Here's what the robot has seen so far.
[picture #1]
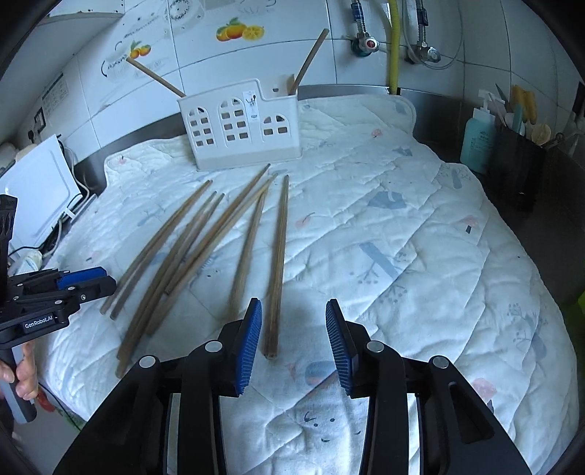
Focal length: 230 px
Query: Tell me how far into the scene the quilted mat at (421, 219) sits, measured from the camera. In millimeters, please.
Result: 201 mm
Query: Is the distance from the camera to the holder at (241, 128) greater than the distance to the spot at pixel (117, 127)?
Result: No
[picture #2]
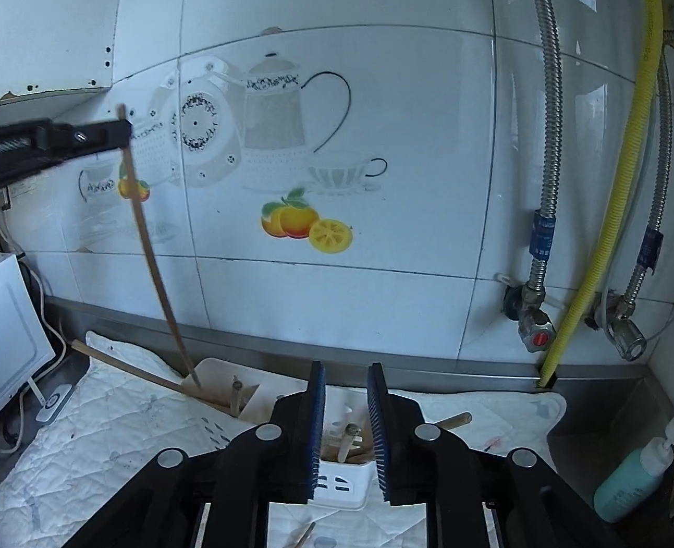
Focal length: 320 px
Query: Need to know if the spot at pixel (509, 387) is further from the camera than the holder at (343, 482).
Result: Yes
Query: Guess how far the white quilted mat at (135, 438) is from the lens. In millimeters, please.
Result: 354 mm
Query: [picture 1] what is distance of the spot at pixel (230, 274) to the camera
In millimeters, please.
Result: 183 mm
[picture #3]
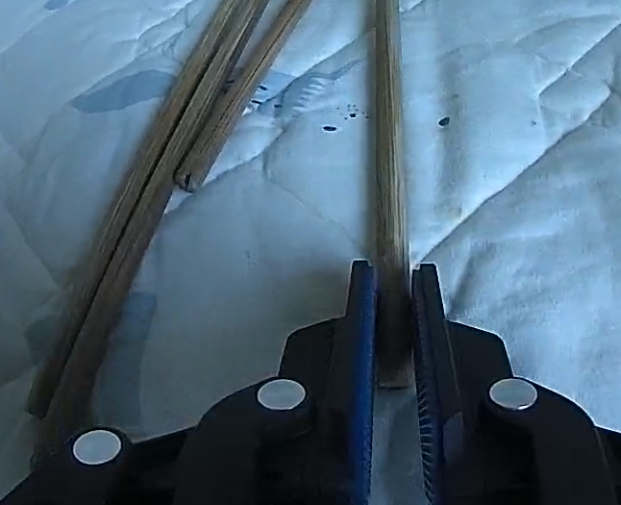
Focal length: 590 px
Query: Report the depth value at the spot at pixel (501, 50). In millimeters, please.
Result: 164 mm
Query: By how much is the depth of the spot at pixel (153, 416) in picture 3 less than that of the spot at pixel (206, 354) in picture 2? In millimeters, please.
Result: 286 mm
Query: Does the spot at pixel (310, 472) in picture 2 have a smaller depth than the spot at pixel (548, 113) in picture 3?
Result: Yes
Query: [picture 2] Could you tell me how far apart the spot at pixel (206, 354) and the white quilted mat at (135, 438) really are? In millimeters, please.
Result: 176 mm
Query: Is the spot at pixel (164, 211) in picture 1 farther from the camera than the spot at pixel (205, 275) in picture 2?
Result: No
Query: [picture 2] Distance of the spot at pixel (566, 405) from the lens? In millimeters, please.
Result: 324 mm
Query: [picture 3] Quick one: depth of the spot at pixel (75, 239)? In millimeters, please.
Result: 166 mm
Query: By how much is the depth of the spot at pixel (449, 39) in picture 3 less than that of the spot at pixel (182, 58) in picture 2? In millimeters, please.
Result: 102 mm
